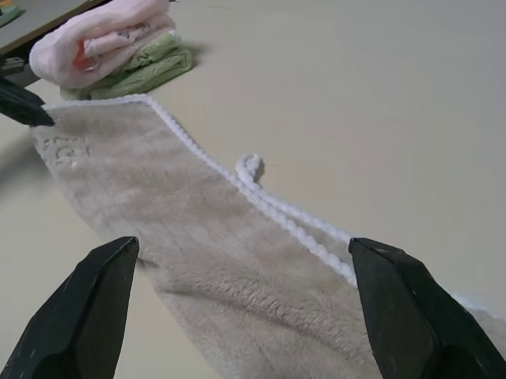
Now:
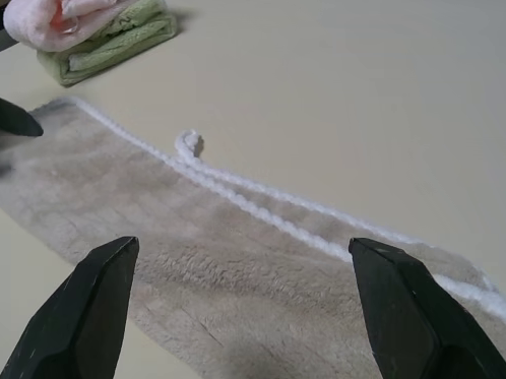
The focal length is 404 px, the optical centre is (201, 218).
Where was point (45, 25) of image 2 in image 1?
[68, 64]
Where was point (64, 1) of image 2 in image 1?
[86, 41]
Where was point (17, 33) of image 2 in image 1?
[42, 72]
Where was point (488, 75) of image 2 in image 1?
[497, 99]
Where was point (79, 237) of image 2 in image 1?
hidden
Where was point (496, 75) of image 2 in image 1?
[505, 98]
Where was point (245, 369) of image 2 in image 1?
out of view
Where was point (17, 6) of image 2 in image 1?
[42, 47]
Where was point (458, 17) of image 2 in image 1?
[465, 44]
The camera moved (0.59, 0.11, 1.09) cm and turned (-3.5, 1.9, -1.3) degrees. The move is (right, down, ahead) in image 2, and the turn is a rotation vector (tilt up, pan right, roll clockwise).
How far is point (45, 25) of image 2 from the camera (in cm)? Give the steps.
Match in image 1: (68, 64)
Lens distortion: small
Corrected for the turn = (68, 64) rotated by (3.5, -1.9, 1.3) degrees = (53, 30)
Disparity in x = 53 - 45 = 8 px, too small to triangulate
Estimated depth ≈ 43.2 cm
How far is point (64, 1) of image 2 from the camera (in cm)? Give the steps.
Match in image 1: (86, 41)
Lens distortion: small
Corrected for the turn = (86, 41) rotated by (3.5, -1.9, 1.3) degrees = (72, 6)
Disparity in x = 72 - 64 = 8 px, too small to triangulate
Estimated depth ≈ 42.8 cm
